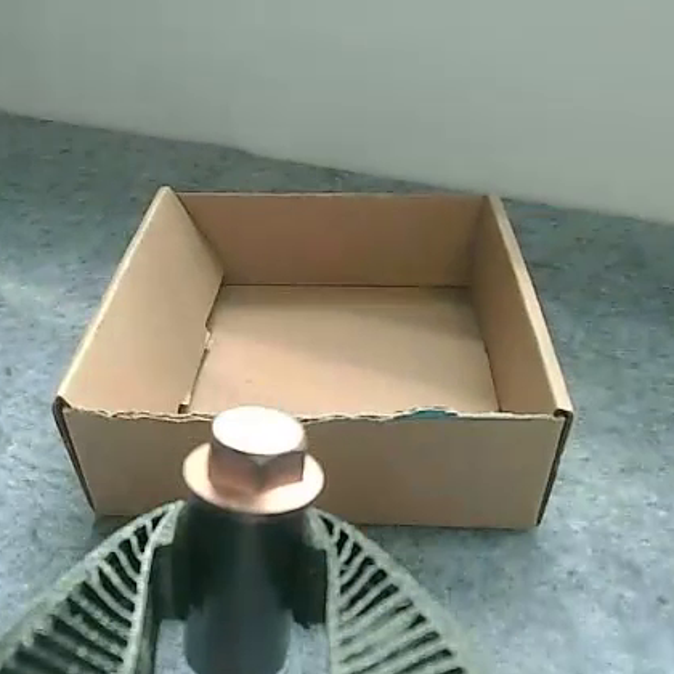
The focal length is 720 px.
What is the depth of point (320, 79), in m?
0.448
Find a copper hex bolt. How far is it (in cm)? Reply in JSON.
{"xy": [251, 464], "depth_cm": 10.3}
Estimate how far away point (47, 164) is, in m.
0.504
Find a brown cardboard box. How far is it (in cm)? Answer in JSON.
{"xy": [424, 467], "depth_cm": 21.6}
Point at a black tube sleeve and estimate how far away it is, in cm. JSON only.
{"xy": [238, 612], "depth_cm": 11.1}
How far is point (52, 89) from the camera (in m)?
0.558
